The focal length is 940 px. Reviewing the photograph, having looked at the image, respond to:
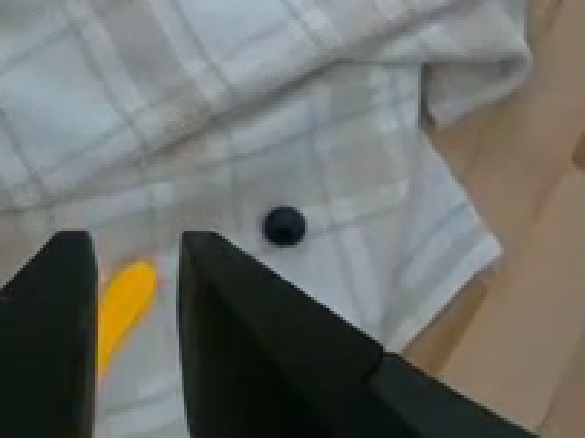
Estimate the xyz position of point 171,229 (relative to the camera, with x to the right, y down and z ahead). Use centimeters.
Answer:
(-4.4, 0.4, 33.5)

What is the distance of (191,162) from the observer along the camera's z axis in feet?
1.097

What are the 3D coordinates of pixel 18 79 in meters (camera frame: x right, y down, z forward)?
(-0.086, -0.044, 0.285)

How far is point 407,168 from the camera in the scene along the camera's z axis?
37.8cm

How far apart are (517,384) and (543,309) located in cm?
3.4

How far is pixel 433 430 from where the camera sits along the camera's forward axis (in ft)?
0.224

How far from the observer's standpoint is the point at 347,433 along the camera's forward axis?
67 mm

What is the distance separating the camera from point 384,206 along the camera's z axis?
37.4cm

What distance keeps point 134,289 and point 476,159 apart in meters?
0.168

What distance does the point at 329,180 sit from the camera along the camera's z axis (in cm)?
36.7

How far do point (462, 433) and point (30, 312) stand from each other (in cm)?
3.6

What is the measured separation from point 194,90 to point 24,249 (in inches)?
3.16

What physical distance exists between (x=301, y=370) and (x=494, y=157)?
1.166 ft

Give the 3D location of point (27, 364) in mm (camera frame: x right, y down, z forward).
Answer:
(-20, 11, 70)

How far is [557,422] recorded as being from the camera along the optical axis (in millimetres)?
438

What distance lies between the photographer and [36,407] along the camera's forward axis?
0.211ft

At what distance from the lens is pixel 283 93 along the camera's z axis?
351 millimetres

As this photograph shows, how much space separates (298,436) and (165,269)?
0.261 m
